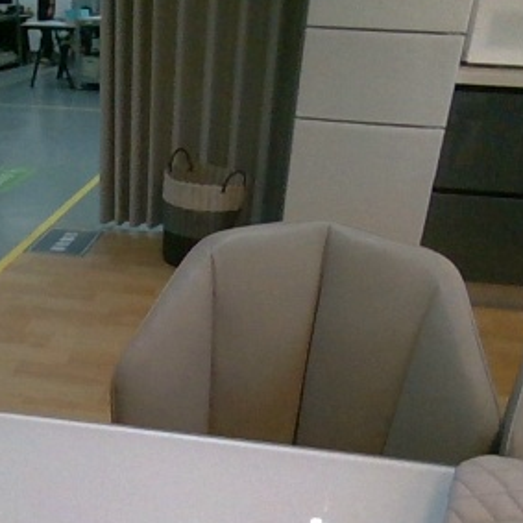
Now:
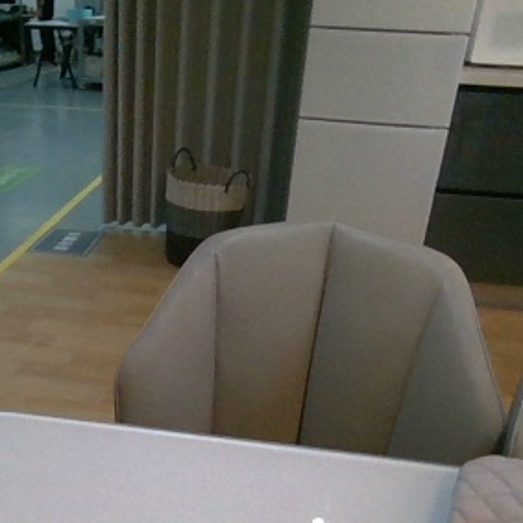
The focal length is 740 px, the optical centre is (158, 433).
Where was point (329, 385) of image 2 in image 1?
[326, 385]
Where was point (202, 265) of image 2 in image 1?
[198, 265]
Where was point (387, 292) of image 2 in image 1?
[383, 292]
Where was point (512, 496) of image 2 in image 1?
[509, 495]
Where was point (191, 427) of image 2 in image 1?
[187, 428]
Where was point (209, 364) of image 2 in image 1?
[206, 365]
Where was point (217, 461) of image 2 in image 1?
[213, 461]
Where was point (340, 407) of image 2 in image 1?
[337, 407]
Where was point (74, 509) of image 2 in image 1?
[71, 509]
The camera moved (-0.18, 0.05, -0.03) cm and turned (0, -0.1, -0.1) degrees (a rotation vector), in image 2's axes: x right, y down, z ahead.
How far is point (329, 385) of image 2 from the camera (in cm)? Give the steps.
In image 1: (326, 385)
Lens distortion: small
Without the rotation = (326, 385) rotated by (0, 0.1, 0.1) degrees = (327, 385)
Disparity in x = 327 - 329 = -2 px, too small to triangulate
Depth by eye ≈ 86.2 cm
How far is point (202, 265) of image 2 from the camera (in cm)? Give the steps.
In image 1: (198, 265)
Lens distortion: small
Without the rotation = (198, 265) rotated by (0, 0.1, 0.1) degrees = (200, 265)
Disparity in x = 200 - 202 = -2 px, too small to triangulate
Depth by eye ≈ 84.6 cm
